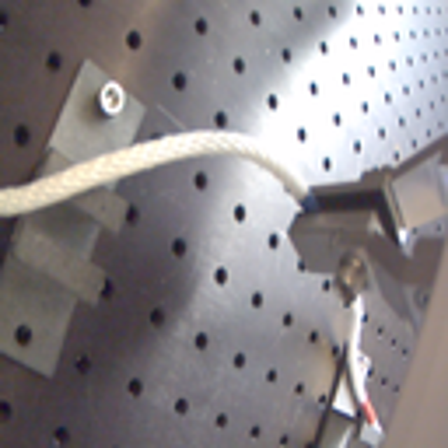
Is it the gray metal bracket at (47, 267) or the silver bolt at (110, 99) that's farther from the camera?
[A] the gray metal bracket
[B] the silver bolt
B
